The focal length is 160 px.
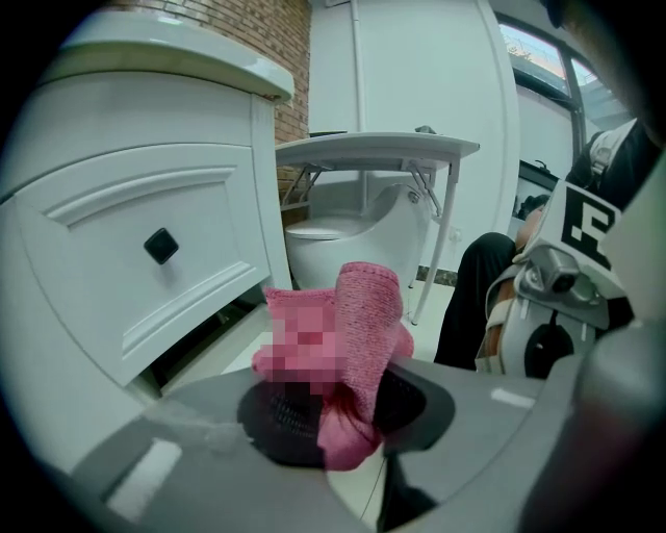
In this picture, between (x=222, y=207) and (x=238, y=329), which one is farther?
(x=238, y=329)

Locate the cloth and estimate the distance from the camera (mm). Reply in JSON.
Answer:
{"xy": [366, 313], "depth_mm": 76}

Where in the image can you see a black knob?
(161, 247)

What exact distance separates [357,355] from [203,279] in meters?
0.22

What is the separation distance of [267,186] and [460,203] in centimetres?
107.9

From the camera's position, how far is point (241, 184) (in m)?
0.20

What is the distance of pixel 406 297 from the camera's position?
0.91 metres

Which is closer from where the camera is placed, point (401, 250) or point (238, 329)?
point (238, 329)

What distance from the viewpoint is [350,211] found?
3.511 ft

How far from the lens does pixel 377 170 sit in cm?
77.9

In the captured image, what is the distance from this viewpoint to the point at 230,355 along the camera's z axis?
24.7cm

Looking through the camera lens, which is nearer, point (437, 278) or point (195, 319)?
point (195, 319)

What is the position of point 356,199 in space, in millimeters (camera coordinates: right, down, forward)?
(136, -486, 1024)

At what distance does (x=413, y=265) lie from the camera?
62.5 cm

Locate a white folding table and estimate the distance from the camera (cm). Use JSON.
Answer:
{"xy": [380, 149], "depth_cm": 43.4}

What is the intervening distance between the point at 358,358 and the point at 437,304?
974 millimetres

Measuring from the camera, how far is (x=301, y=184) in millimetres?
903

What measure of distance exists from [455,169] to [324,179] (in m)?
0.87

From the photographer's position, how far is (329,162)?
0.73 meters

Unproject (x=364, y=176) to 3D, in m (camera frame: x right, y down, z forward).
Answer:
(0.185, -0.616, 0.938)
